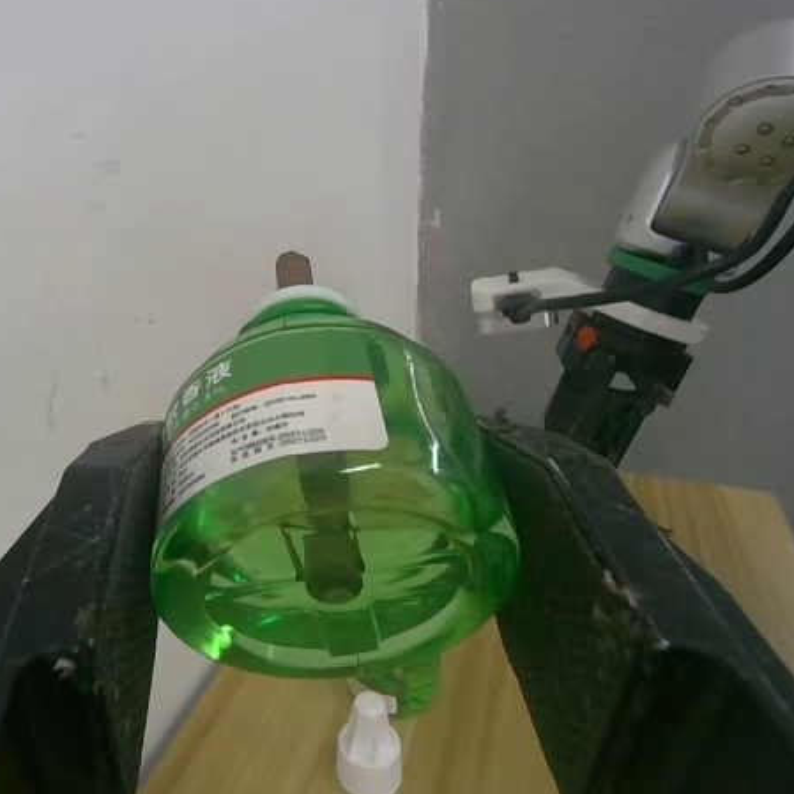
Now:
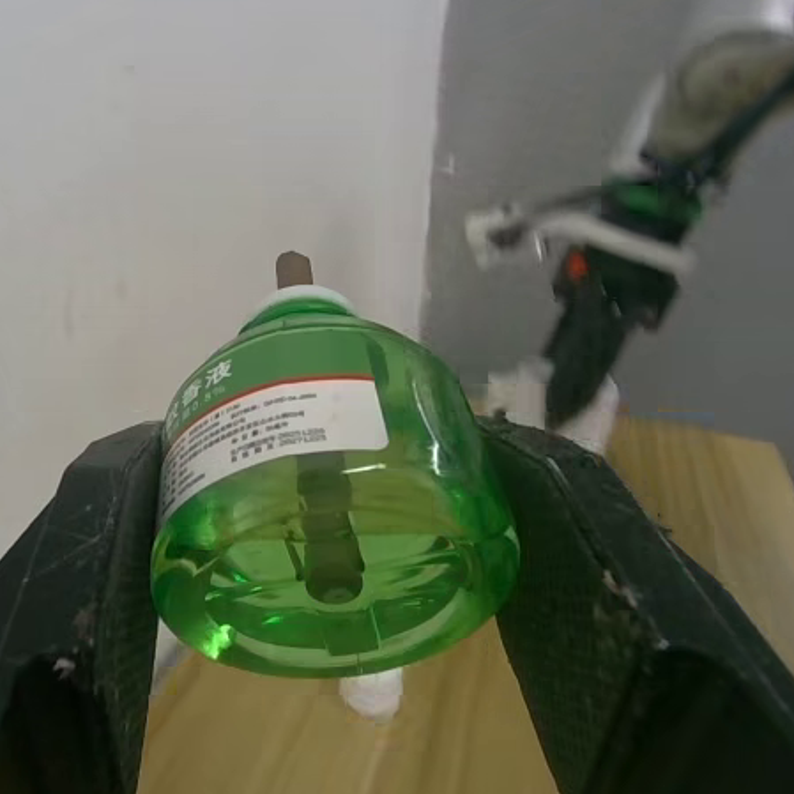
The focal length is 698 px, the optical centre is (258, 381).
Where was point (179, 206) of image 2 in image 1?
[161, 292]
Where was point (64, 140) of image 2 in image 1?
[42, 244]
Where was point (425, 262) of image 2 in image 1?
[416, 315]
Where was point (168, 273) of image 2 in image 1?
[152, 358]
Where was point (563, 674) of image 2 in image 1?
on the gripper
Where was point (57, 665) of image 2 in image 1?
on the gripper
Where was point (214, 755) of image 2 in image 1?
out of view
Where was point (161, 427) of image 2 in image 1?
on the gripper
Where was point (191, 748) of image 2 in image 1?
out of view
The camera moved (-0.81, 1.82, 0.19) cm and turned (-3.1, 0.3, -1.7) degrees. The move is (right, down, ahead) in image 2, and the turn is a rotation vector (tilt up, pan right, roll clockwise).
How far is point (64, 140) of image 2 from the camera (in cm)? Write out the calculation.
Match in image 1: (42, 244)
Lens distortion: small
With the camera's turn undone = (42, 244) rotated by (3.1, -0.3, 1.7) degrees = (40, 198)
Shift in y = 198 - 140 = 58 px
Pixels from centre = 198 - 381 = -183 px
Depth = (focal length · move down - pixels from centre · move ahead) / shift = (698 · 1.82 - (-183) · 0.19) / 58 = (1270.36 - (-34.77)) / 58 = 1305.13 / 58 = 22.5 cm
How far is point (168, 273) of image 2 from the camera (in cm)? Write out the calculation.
Match in image 1: (152, 358)
Lens distortion: small
With the camera's turn undone = (152, 358) rotated by (3.1, -0.3, 1.7) degrees = (149, 317)
Shift in y = 317 - 273 = 44 px
Pixels from centre = 317 - 381 = -64 px
Depth = (focal length · move down - pixels from centre · move ahead) / shift = (698 · 1.82 - (-64) · 0.19) / 44 = (1270.36 - (-12.16)) / 44 = 1282.52 / 44 = 29.1 cm
